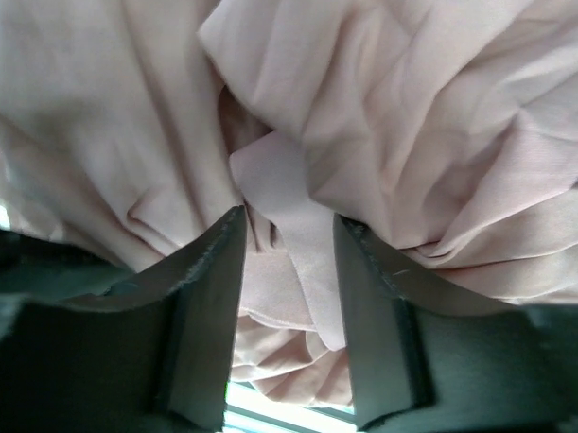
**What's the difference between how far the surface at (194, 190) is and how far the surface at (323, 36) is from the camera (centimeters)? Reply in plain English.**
4.1cm behind.

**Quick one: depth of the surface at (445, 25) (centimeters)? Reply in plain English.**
Approximately 11.6cm.

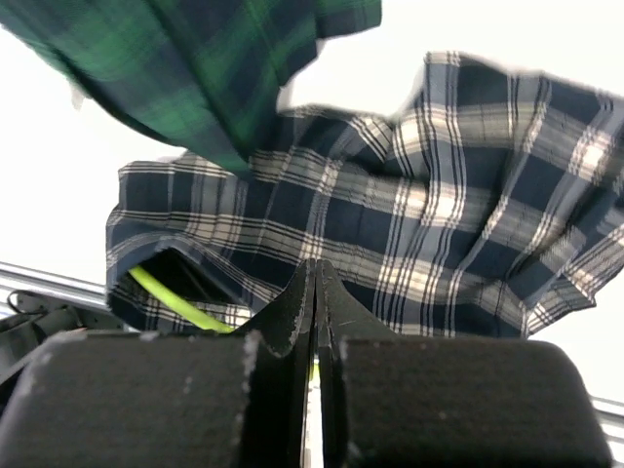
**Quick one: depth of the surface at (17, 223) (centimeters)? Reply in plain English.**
Approximately 56.5cm.

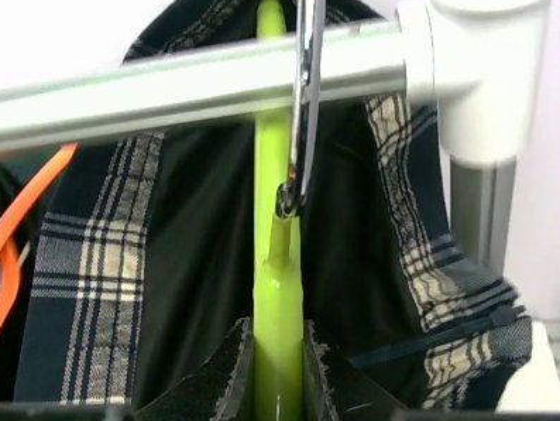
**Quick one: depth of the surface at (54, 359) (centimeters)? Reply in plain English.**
Approximately 23.3cm.

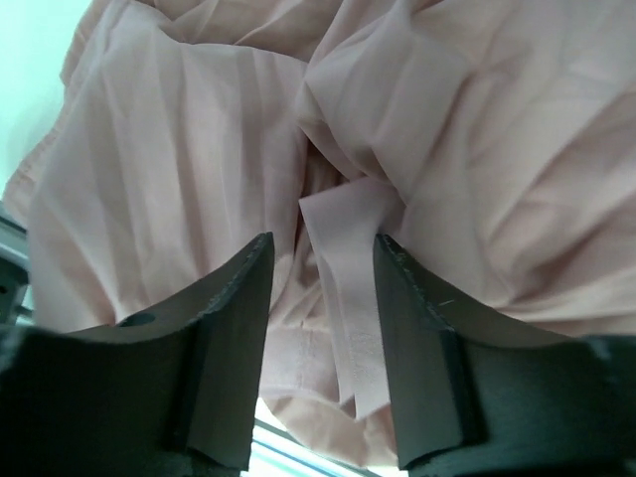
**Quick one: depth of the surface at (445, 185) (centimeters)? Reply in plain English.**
Approximately 14.1cm.

